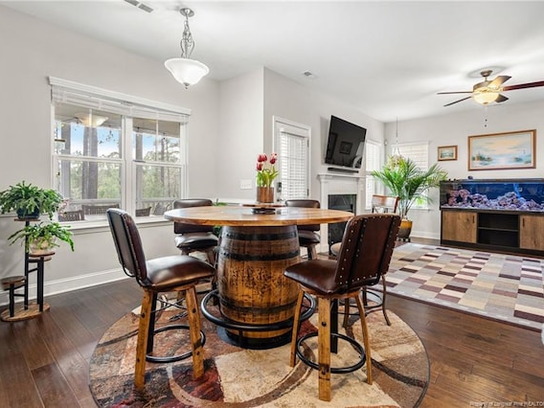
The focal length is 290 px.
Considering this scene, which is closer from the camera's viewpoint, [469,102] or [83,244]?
[83,244]

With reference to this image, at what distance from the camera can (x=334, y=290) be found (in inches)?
55.9

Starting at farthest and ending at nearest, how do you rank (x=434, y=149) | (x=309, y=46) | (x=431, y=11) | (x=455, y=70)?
(x=434, y=149) → (x=455, y=70) → (x=309, y=46) → (x=431, y=11)

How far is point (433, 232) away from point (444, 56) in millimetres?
4212

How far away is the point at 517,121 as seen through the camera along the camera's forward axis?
18.7 ft

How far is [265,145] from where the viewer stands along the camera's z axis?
13.0 feet

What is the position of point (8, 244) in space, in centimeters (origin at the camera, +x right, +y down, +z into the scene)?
(-241, 37, 263)

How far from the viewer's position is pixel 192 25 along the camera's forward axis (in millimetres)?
2897

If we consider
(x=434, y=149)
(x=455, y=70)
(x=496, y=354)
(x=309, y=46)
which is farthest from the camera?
(x=434, y=149)

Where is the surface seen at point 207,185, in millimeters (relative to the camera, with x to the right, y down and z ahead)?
(-955, -275, 4310)

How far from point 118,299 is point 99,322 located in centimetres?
49

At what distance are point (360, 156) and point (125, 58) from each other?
4465 millimetres

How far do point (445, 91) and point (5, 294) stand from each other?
6347mm

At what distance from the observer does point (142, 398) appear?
1465 mm

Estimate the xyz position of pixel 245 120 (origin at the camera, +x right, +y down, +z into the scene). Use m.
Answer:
(-0.37, -1.17, 4.10)

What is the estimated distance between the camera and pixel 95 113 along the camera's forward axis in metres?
3.22

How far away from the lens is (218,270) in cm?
197

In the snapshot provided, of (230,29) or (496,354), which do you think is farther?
(230,29)

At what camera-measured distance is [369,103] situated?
5.70 m

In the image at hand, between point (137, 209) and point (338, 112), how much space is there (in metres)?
3.89

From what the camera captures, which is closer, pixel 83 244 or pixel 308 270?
pixel 308 270

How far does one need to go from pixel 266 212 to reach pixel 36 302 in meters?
2.32

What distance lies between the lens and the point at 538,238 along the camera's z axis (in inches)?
197
